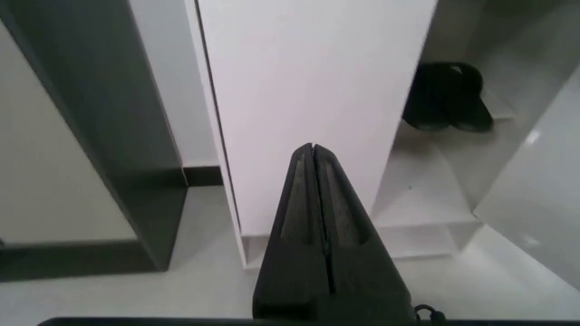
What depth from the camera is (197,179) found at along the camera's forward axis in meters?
0.77

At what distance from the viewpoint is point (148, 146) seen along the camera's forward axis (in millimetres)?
556

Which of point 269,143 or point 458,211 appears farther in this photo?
point 458,211

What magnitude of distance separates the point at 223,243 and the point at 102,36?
44.6 centimetres

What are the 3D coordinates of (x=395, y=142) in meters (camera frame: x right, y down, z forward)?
(0.252, -0.059, 0.694)

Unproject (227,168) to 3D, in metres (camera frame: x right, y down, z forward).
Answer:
(-0.086, 0.002, 0.421)

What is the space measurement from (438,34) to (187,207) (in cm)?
66.3

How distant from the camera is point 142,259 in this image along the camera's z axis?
0.56m

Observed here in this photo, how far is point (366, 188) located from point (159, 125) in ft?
1.41

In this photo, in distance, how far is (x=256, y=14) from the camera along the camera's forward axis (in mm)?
286

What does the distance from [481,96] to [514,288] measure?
400 millimetres

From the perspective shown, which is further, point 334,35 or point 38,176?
point 38,176

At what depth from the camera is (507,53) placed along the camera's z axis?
48.1 cm

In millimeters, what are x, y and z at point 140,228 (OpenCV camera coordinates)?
(-255, 105, 512)

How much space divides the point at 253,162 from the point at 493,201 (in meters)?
0.42

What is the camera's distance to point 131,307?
0.56 m

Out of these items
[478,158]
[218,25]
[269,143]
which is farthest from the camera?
[478,158]

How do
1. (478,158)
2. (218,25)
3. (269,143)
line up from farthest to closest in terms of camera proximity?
(478,158) > (269,143) > (218,25)

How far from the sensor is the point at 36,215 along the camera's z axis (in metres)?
0.46

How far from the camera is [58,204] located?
446 mm

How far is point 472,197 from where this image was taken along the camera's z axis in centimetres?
56.8

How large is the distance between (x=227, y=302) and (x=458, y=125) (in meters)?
0.51

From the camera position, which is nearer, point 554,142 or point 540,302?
point 554,142
